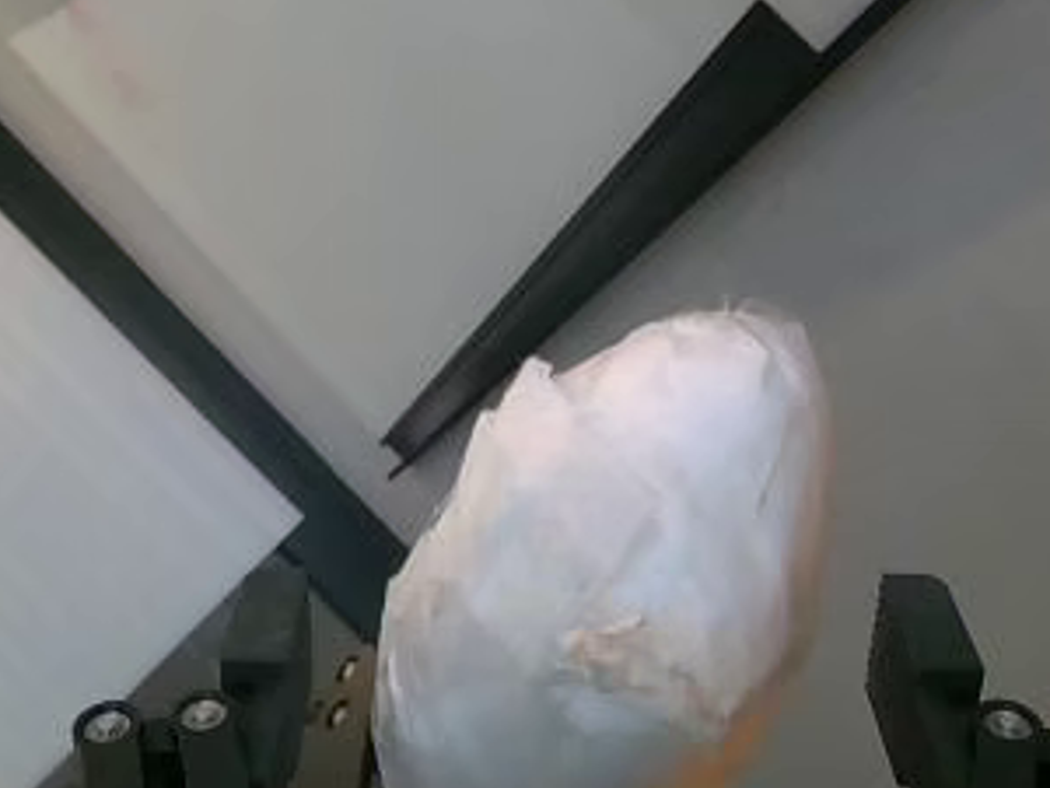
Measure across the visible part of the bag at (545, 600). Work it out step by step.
Real size: about 4.5 cm
Edges: (385, 613), (818, 578)
Size in pixels = sqrt((818 - 385)^2 + (613 - 578)^2) = 434 px
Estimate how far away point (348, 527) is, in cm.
226.9
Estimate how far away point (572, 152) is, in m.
1.004
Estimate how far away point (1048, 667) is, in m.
1.034
